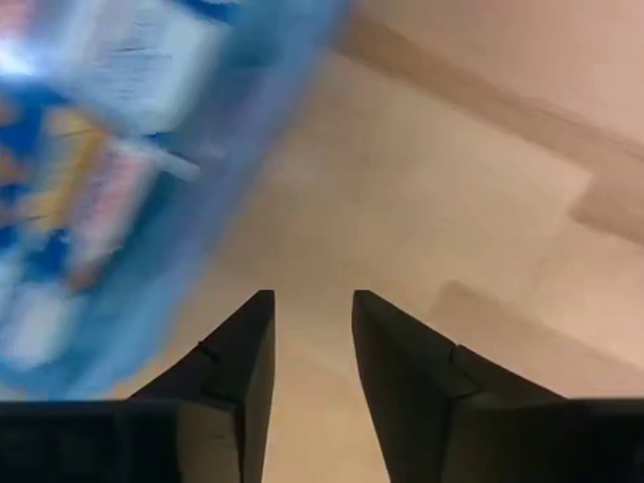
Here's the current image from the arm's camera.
Which has the larger distance to the camera, the surface at 472,146 or the surface at 28,54?
Answer:
the surface at 472,146
What's the distance from my viewpoint to the surface at 368,309?
Answer:
9.5 centimetres
What's the z-distance of the surface at 18,70 from the camera?
Answer:
8.4 centimetres
How far back from the lens is the surface at 160,274?
Answer:
10.1 centimetres
what depth is the surface at 463,262 at
Answer:
12.8 centimetres
How far from the camera would you say the surface at 267,286 is?
Answer:
13.6 centimetres
Determine the distance from the surface at 368,309 to the surface at 160,274.
Answer:
4.9 centimetres
